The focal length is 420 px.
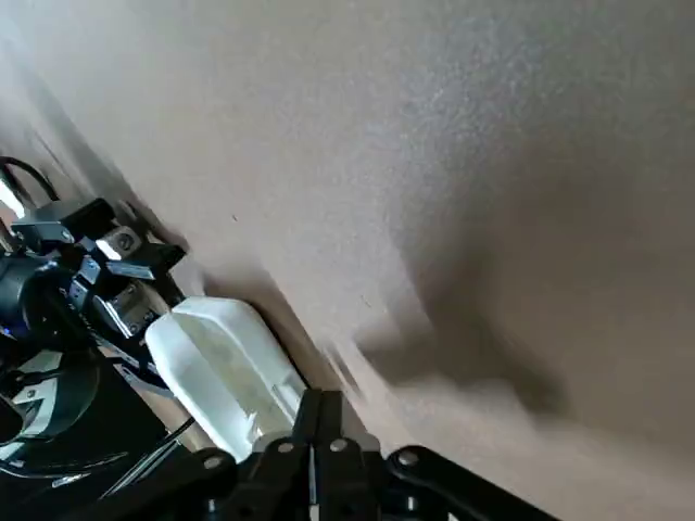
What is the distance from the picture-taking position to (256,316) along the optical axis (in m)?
0.19

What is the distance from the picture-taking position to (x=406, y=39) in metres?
0.07

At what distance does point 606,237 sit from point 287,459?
0.09m

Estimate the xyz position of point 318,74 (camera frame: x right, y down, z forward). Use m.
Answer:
(-0.007, -0.041, 0.092)

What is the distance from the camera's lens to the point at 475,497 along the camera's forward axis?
8.7cm

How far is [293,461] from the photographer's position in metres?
0.10

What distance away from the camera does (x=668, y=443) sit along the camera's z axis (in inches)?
3.47

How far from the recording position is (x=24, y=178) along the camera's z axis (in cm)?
38.5

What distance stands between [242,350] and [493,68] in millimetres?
152

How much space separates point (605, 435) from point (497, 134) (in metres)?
0.08

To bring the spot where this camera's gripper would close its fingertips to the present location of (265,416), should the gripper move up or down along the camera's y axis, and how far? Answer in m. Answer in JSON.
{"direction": "down", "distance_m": 0.021}

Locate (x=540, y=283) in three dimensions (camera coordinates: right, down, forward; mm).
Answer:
(39, 4, 86)

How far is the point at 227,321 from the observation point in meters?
0.18

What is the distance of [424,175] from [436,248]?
0.73 inches

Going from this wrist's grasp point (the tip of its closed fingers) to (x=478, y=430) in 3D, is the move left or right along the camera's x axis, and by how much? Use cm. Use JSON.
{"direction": "right", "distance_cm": 5.0}

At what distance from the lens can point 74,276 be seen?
0.25 metres

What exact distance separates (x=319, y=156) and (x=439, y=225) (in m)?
0.04

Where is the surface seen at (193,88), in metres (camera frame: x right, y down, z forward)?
(-0.047, -0.052, 0.125)

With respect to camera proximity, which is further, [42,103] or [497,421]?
[42,103]

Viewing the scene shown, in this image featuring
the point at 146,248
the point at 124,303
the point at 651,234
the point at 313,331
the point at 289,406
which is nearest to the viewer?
the point at 651,234

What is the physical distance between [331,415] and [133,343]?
0.680ft

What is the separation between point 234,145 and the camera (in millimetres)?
129

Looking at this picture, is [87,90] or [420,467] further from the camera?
[87,90]

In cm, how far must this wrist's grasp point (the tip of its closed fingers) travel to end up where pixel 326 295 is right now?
4.4

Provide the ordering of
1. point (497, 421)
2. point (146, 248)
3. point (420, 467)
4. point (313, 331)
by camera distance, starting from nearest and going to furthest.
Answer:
point (420, 467) → point (497, 421) → point (313, 331) → point (146, 248)

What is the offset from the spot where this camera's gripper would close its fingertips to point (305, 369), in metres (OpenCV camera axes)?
(-0.012, -0.003, 0.045)

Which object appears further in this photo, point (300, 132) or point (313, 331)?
point (313, 331)
